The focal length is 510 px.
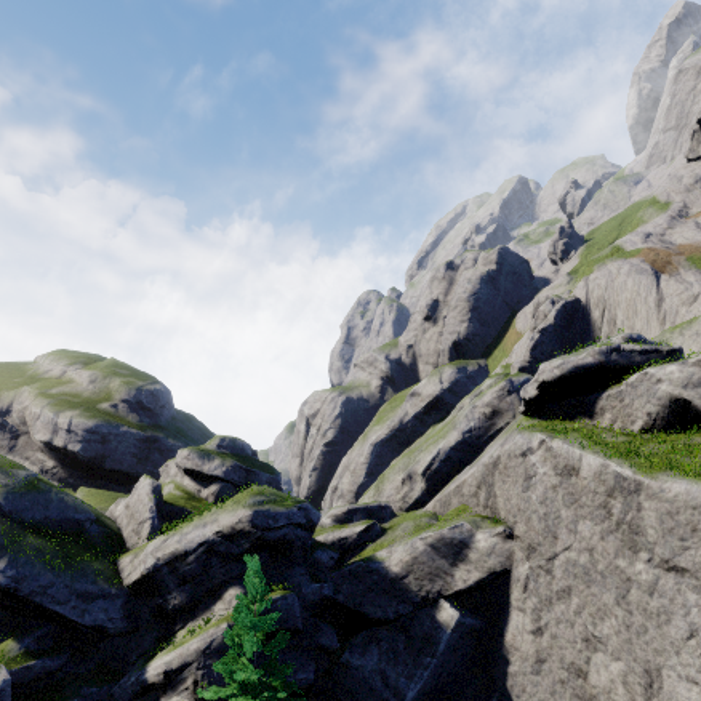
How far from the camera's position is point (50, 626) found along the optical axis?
2891 cm

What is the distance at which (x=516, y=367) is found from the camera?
53.9 meters

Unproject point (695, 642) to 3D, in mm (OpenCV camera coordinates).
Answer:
(13793, 11763, 19713)

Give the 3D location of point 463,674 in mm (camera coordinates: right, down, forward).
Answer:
(7151, 20667, 31048)

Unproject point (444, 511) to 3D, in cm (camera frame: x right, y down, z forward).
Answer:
(711, 1240, 3812)

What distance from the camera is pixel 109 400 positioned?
58.9 meters

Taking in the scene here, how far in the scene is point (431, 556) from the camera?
31.6 m

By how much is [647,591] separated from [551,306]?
41.3 meters

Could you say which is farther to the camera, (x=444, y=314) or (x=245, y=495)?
(x=444, y=314)

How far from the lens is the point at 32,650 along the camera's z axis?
2744 cm

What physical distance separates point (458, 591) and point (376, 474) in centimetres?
3281

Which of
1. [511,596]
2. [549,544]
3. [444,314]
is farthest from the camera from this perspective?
[444,314]

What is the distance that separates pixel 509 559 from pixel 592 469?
857 cm

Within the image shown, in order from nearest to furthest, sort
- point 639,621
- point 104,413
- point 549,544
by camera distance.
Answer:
point 639,621, point 549,544, point 104,413

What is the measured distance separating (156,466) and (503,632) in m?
39.9

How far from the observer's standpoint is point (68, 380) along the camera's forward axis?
2492 inches

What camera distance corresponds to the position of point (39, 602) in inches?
1074

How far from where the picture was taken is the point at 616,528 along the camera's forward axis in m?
24.2

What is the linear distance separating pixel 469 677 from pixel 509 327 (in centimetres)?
5233

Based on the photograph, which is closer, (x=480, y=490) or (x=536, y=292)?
(x=480, y=490)

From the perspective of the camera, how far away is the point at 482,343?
245 ft

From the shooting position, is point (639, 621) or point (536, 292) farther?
point (536, 292)

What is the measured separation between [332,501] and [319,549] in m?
34.2
